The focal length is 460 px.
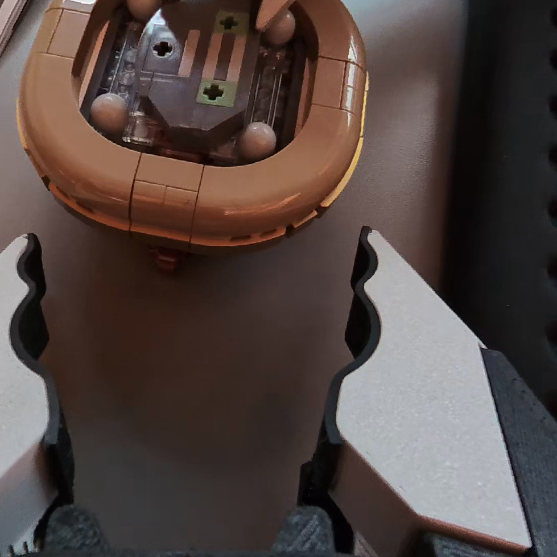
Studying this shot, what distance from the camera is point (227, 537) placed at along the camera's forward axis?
5.40 inches

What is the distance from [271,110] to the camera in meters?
0.13

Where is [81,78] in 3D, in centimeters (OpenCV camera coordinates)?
(-5.6, -5.6, 11.9)

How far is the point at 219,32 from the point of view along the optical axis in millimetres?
123

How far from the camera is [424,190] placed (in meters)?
0.19

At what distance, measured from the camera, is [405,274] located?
4.50 inches

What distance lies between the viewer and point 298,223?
124 millimetres

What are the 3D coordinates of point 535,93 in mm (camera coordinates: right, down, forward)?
(90, -67, 184)

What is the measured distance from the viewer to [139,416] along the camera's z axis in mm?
141

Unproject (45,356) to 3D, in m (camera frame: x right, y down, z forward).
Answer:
(-0.077, 0.026, 0.140)

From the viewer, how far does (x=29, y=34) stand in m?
0.17

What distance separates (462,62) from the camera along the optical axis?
21.2 centimetres
